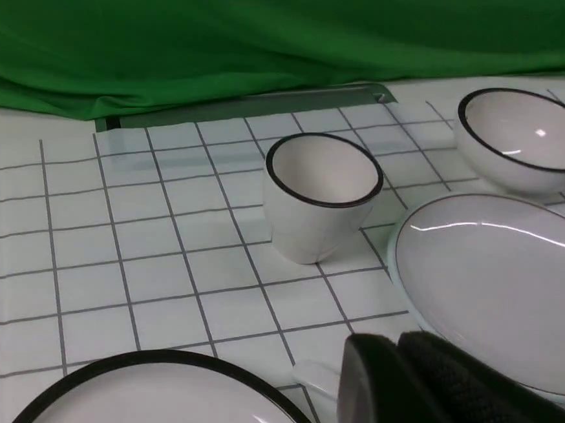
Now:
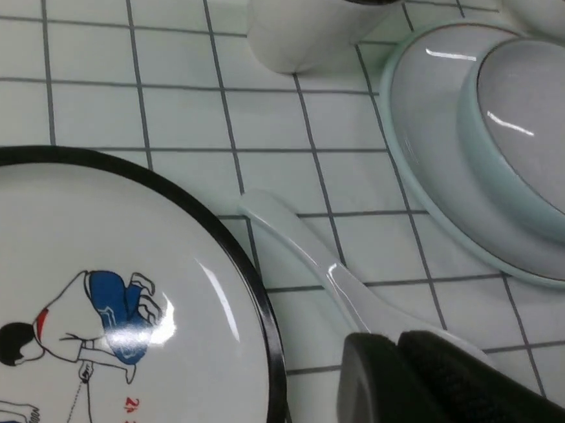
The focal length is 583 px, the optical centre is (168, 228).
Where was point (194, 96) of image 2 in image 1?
[240, 294]
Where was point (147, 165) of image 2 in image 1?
[213, 354]
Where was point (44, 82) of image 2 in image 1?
[126, 305]
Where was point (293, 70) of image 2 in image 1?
[314, 260]
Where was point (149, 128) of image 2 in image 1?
[210, 325]
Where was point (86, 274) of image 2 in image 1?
out of view
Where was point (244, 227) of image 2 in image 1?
[302, 394]
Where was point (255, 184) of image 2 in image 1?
[303, 356]
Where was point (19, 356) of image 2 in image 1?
out of view
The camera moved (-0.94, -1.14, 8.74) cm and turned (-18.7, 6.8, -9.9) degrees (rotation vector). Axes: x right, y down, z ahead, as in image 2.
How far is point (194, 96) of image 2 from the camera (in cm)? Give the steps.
In image 1: (240, 294)
Lens distortion: small
Corrected for the turn = (240, 294) rotated by (18.7, -6.8, 9.9) degrees = (175, 108)
Disparity in x = 175 − 194 = -19 px
Pixels from centre = 175 − 168 = 7 px
Depth = (focal length × move right − pixels from centre × move ahead) / disparity = (583 × (-0.94) − 7 × 8.74) / (-19) = (-548.02 − 61.18) / (-19) = -609.2 / (-19) = 32.1 cm
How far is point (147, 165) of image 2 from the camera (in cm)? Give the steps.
In image 1: (213, 354)
Lens distortion: small
Corrected for the turn = (213, 354) rotated by (18.7, -6.8, 9.9) degrees = (138, 162)
Disparity in x = 138 − 147 = -9 px, too small to triangulate
Estimated depth ≈ 29.4 cm
